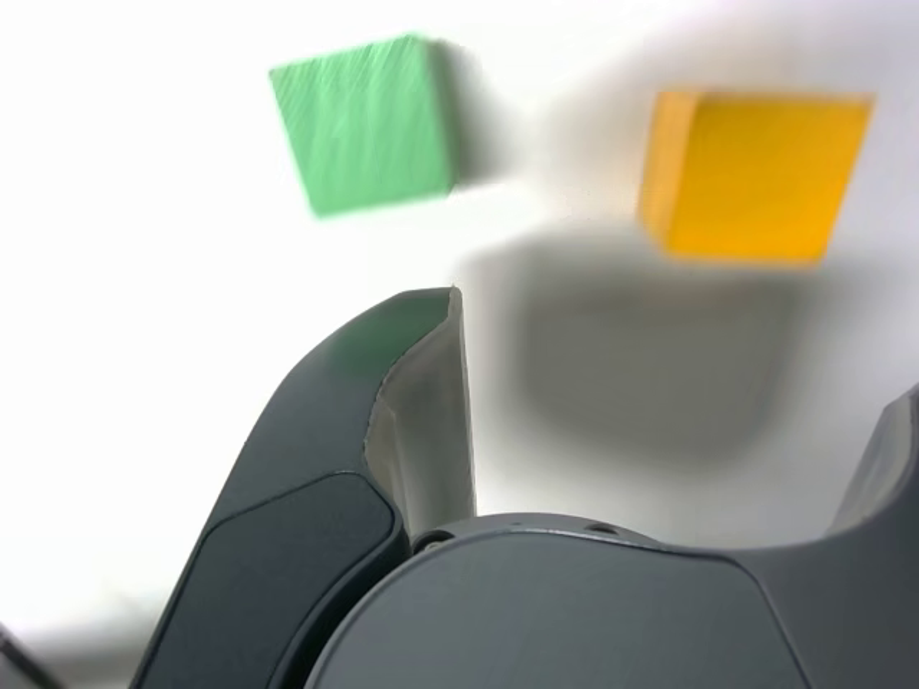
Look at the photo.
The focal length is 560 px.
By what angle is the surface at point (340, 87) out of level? around 4°
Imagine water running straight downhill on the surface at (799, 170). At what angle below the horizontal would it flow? around 1°
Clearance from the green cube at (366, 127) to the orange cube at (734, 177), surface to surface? around 2.2 inches
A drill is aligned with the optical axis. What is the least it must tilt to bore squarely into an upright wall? around 63°
